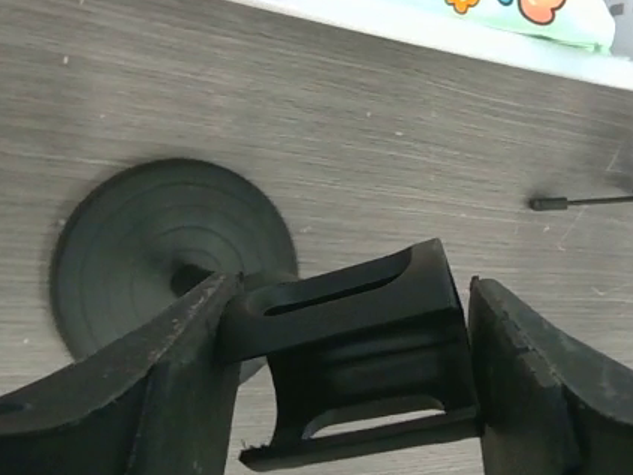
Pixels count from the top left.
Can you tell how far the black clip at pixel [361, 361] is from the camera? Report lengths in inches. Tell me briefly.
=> The range from the camera to the black clip at pixel [361, 361] is 5.1in.
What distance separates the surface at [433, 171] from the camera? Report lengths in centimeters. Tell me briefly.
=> The surface at [433, 171] lies at roughly 37.1cm from the camera.
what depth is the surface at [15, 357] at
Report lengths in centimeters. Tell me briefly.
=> The distance between the lens and the surface at [15, 357] is 28.7cm.
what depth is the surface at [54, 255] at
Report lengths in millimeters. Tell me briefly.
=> From the viewpoint of this photo, the surface at [54, 255] is 289mm away.
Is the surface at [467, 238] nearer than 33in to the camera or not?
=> yes
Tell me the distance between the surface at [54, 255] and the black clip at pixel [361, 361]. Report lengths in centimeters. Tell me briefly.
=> The 3D distance between the surface at [54, 255] and the black clip at pixel [361, 361] comes to 20.2cm.
